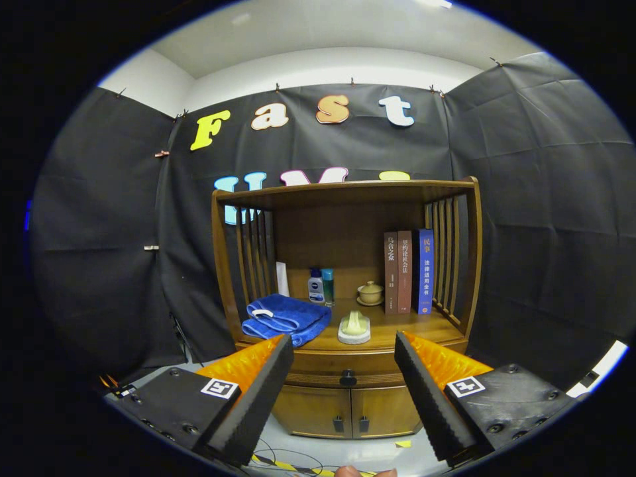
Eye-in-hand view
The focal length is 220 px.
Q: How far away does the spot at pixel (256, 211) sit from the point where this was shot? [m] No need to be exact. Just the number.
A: 0.63
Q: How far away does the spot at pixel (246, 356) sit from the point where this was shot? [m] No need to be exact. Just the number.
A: 0.10
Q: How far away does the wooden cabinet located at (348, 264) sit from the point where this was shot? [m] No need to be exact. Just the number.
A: 0.72
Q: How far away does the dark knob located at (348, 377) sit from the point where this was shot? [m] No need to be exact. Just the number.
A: 0.36
